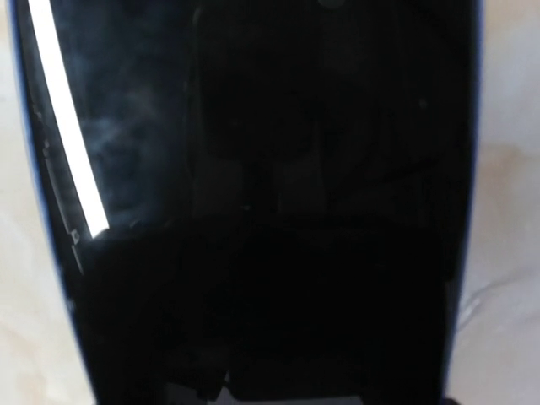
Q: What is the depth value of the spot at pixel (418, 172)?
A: 0.069 metres
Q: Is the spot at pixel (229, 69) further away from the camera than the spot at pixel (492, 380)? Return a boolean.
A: False
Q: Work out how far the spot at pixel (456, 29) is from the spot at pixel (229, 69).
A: 0.036 metres
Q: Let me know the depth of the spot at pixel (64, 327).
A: 0.083 metres
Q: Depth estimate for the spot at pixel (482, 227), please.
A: 0.075 metres
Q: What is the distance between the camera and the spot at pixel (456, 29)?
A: 0.061 metres
